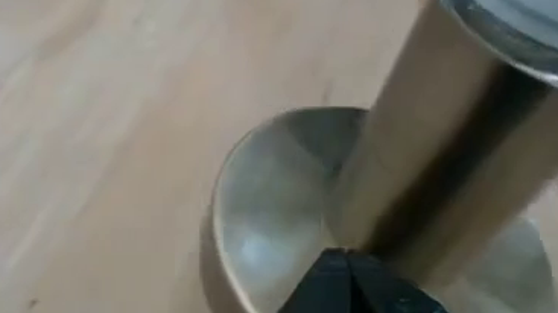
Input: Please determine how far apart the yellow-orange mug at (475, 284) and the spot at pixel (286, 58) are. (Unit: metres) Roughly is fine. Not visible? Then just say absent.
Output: absent
Input: metal tube visible? (Y/N)
Output: Y
